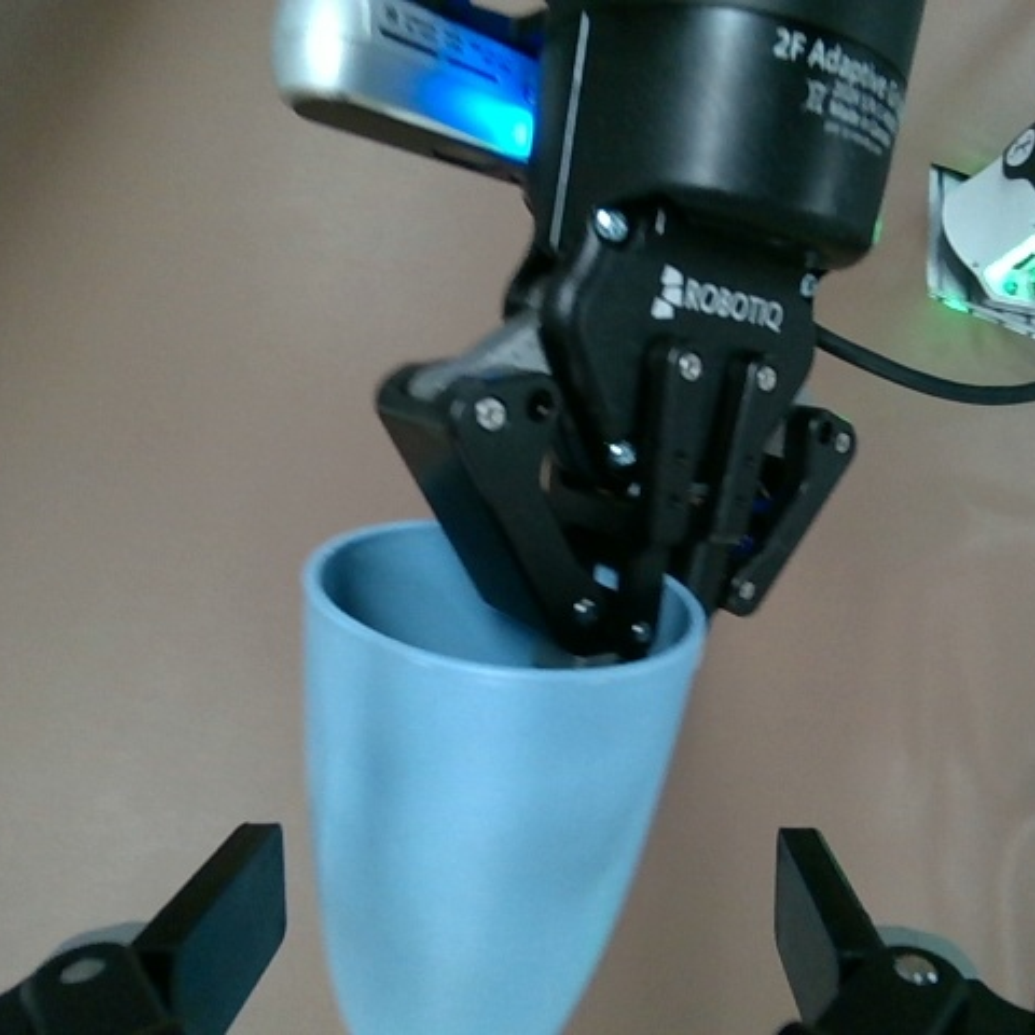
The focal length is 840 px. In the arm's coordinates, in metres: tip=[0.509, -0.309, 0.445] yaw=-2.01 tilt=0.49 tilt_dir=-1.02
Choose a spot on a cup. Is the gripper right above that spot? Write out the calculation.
Cup: pixel (484, 801)
Spot straight below the gripper: (534, 842)
Offset right in the image ≈ -0.012 m
Offset up in the image ≈ 0.007 m
Image right, in the arm's axes = (cos(yaw), sin(yaw)) = (cos(-2.01), sin(-2.01)) = (-0.425, -0.905)
Image up, in the arm's axes = (-sin(yaw), cos(yaw)) = (0.905, -0.425)
Move = offset right * image right + offset up * image up = -0.012 * (-0.425, -0.905) + 0.007 * (0.905, -0.425) = (0.011, 0.008) m
New position = tip + move = (0.509, -0.309) + (0.011, 0.008) = (0.520, -0.301) m
Distance to move = sqrt(0.011^2 + 0.008^2) = 0.014 m
Lined up (within 0.02 m)? 0.014 < 0.02, so yes
